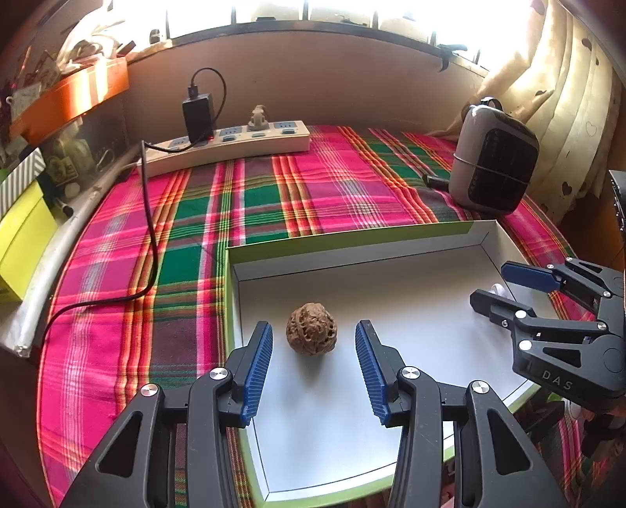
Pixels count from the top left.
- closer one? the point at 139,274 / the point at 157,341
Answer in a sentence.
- Out of the point at 139,274 and the point at 157,341, closest to the camera is the point at 157,341.
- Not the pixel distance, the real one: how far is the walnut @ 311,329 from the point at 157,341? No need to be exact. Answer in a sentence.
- Measured in 3D, the distance from the walnut @ 311,329 to the point at 157,341 is 109 millimetres.
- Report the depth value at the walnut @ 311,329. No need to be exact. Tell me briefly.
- The scene depth at the walnut @ 311,329 is 121 millimetres.
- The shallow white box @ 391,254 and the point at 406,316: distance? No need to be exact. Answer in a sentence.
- In the real scene, the shallow white box @ 391,254 and the point at 406,316 are separated by 51 millimetres, point to point.
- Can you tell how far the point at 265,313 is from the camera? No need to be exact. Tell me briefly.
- The depth of the point at 265,313 is 153 millimetres.
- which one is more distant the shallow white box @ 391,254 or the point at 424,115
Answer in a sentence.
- When the shallow white box @ 391,254 and the point at 424,115 are compared by camera distance, the farther is the point at 424,115.
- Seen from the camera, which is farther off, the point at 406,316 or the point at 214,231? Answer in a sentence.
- Measured from the camera, the farther of the point at 406,316 and the point at 214,231 is the point at 214,231.
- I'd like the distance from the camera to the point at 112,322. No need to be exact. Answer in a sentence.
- The estimated depth of the point at 112,322 from the camera is 137 millimetres.
